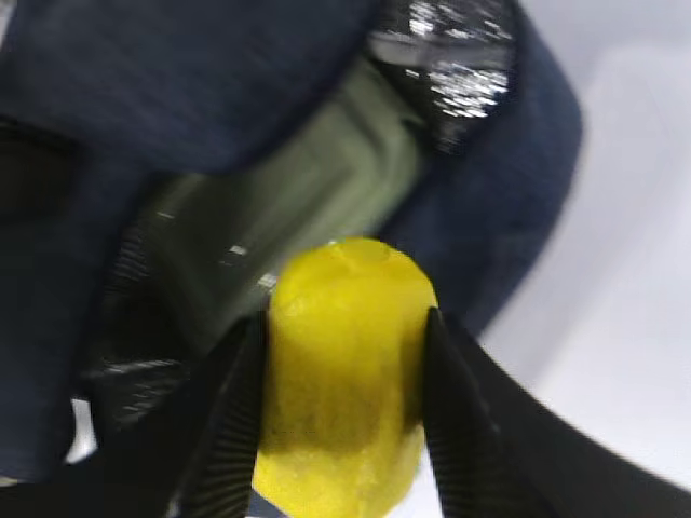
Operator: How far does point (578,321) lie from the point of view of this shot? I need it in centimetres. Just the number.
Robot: 23.8
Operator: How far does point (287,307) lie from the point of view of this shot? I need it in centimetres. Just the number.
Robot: 11.1
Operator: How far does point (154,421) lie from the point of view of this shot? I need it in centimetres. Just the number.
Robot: 7.7
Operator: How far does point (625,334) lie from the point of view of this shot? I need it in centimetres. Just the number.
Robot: 22.9
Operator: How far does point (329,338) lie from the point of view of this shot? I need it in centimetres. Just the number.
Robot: 10.7
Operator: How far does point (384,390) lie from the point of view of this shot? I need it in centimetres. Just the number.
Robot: 10.7
